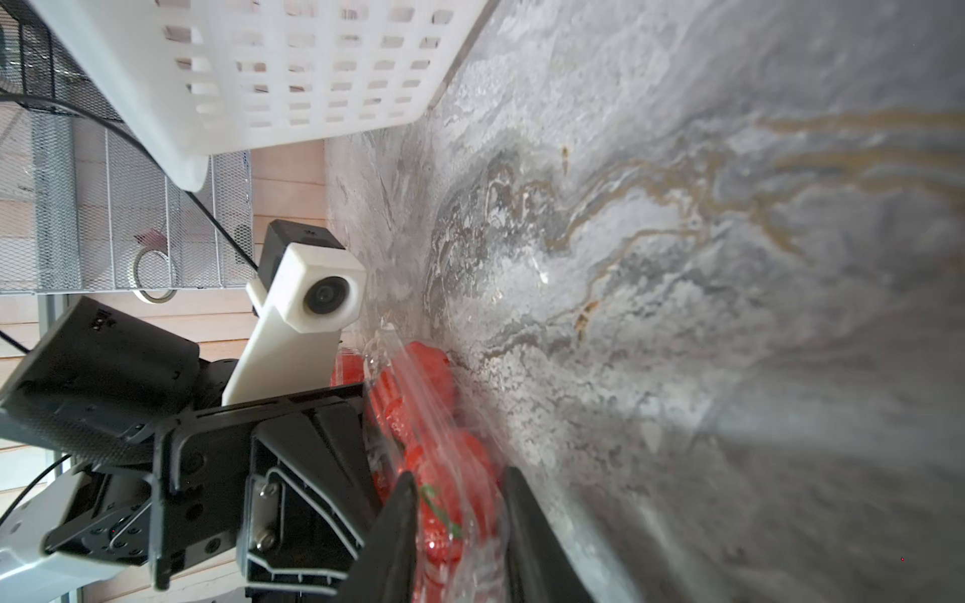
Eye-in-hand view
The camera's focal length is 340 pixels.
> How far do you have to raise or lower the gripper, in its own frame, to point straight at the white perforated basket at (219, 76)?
up: 0.098 meters
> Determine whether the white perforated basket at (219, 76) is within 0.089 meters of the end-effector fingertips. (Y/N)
N
